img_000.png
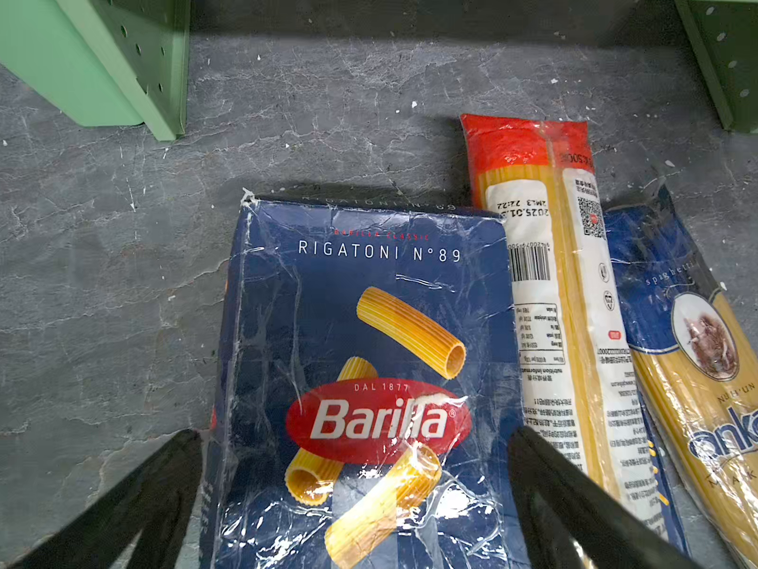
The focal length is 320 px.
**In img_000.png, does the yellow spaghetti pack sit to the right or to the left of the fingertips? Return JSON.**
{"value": "right"}

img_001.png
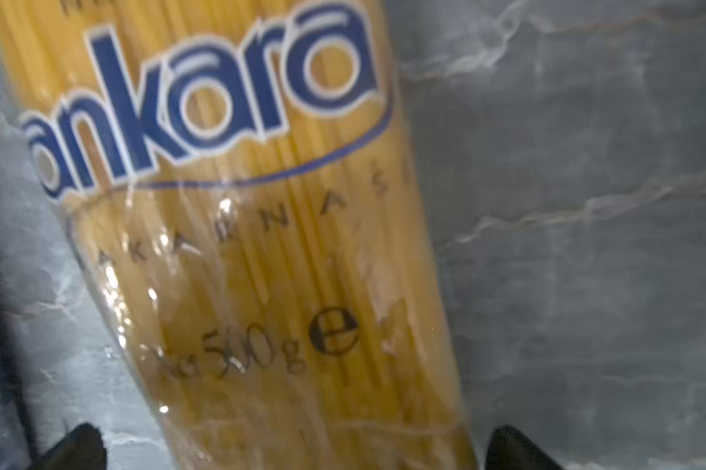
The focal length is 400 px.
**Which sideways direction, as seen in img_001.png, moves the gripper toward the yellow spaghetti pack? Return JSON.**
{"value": "left"}

